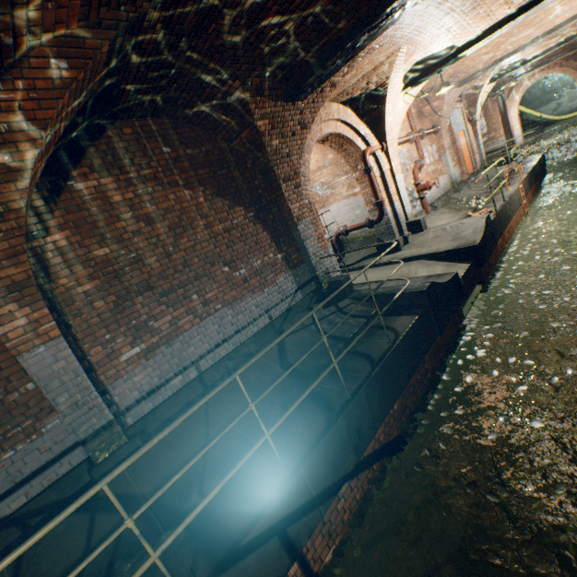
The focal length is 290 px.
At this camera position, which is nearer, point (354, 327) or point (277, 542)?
point (277, 542)

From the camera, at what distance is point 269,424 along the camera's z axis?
3969mm

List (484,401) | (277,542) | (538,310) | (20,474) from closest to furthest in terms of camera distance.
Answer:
1. (277,542)
2. (20,474)
3. (484,401)
4. (538,310)

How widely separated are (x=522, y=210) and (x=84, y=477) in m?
15.4

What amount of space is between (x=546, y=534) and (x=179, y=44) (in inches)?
390

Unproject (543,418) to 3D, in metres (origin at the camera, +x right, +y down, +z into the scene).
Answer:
(6.50, 3.33, 7.57)

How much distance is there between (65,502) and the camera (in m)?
3.48

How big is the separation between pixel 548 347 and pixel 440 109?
956 cm

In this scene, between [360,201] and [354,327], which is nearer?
[354,327]

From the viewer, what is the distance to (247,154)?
19.1ft

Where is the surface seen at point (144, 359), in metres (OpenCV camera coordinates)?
(-2.15, 1.05, 4.37)

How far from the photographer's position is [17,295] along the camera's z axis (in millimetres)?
3330

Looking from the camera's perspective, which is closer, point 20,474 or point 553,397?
point 20,474

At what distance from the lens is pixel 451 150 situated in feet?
44.9

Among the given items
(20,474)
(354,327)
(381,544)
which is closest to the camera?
(20,474)

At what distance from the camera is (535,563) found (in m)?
5.26

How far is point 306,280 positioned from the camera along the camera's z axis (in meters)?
6.75

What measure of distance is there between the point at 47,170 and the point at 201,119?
8.18ft

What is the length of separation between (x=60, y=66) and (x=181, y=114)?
7.59 ft

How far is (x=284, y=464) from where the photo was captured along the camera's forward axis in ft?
10.2

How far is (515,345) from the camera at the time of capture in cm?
933

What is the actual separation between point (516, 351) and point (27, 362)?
38.9 feet

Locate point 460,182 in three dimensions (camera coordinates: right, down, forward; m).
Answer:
(7.96, -4.89, 13.78)
